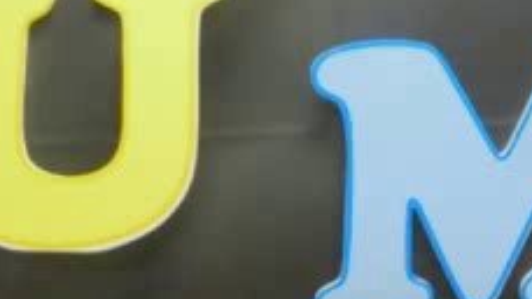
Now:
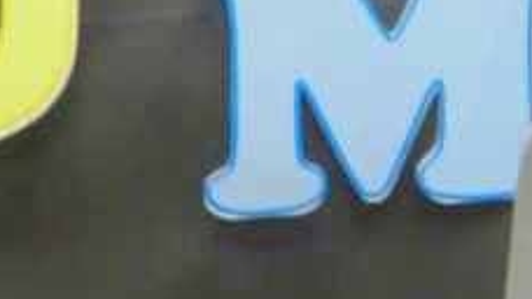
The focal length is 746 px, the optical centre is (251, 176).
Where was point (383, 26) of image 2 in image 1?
[494, 145]
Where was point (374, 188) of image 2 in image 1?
out of view
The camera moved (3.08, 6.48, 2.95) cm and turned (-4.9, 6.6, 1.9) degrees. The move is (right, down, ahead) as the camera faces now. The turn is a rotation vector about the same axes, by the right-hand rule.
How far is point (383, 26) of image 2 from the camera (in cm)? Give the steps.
Same point in image 1: (494, 145)
Lens distortion: too large to triangulate
Depth by eye: about 78.9 cm
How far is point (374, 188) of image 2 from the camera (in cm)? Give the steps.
Same point in image 1: out of view, so can't triangulate
Depth by eye: about 79.6 cm
